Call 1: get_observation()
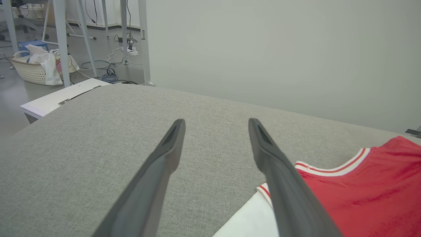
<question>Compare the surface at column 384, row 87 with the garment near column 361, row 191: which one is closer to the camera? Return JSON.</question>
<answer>{"result": "garment near column 361, row 191"}</answer>
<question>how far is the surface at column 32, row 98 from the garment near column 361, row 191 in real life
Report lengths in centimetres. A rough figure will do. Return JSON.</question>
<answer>{"result_cm": 145}</answer>
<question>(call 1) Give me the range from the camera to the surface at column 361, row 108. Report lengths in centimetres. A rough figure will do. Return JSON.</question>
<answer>{"result_cm": 62}</answer>
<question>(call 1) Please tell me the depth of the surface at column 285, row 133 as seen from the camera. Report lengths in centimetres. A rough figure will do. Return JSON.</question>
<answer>{"result_cm": 34}</answer>
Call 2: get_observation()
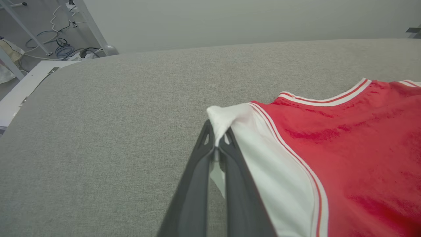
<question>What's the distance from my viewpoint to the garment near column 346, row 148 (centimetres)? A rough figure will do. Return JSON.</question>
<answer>{"result_cm": 20}</answer>
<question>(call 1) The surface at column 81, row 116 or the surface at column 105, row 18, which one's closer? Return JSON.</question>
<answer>{"result": "surface at column 81, row 116"}</answer>
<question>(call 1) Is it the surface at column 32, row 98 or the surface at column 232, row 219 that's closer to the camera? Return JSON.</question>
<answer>{"result": "surface at column 232, row 219"}</answer>
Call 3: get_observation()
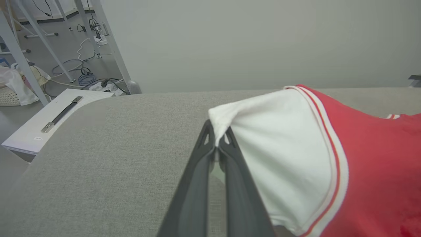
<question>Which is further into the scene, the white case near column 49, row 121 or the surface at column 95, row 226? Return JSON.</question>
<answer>{"result": "white case near column 49, row 121"}</answer>
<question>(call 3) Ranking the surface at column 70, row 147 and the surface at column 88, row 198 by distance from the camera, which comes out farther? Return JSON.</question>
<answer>{"result": "surface at column 70, row 147"}</answer>
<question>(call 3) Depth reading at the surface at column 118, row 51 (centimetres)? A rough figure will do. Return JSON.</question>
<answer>{"result_cm": 55}</answer>
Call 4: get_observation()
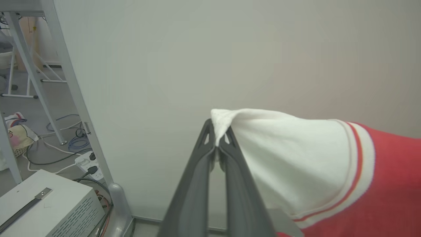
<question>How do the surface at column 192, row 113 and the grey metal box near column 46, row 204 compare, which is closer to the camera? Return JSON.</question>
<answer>{"result": "surface at column 192, row 113"}</answer>
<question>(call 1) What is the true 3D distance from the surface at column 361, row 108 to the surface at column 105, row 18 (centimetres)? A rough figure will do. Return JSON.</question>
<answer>{"result_cm": 270}</answer>
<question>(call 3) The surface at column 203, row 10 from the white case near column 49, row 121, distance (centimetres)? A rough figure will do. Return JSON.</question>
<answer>{"result_cm": 69}</answer>
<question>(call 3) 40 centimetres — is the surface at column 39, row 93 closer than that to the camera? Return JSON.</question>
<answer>{"result": false}</answer>
